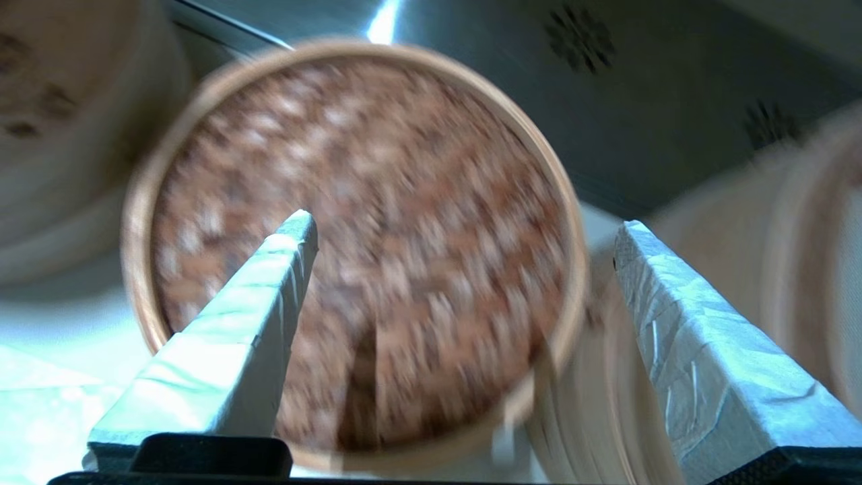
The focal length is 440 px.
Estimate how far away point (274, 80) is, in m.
0.267
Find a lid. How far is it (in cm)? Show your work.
Location: (377, 243)
Opposite edges: (217, 106), (507, 392)
Apparent span = √((507 - 217)² + (392 - 106)²) = 407 px
Real span ≈ 23.6 cm
Distance = focal length × real span / apparent span = 440 × 23.6 / 407 = 25.5 cm
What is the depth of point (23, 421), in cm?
28.5
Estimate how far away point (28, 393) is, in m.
0.289
